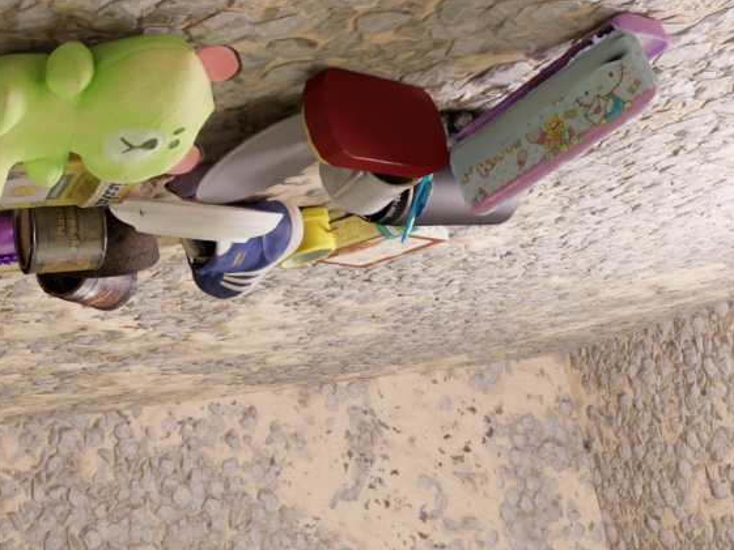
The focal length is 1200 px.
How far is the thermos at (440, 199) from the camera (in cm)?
128.6
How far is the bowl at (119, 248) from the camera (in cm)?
128.9
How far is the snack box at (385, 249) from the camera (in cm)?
158.5
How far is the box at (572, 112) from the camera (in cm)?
107.0
